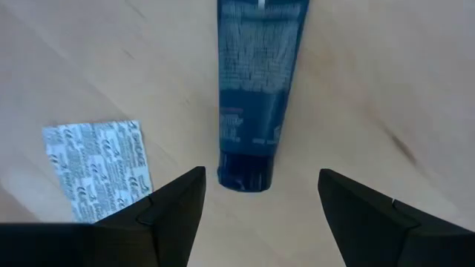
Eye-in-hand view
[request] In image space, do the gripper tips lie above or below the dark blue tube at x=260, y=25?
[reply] Below
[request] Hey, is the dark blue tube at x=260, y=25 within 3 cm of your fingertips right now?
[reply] No
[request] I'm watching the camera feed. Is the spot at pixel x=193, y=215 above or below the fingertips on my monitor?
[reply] Below
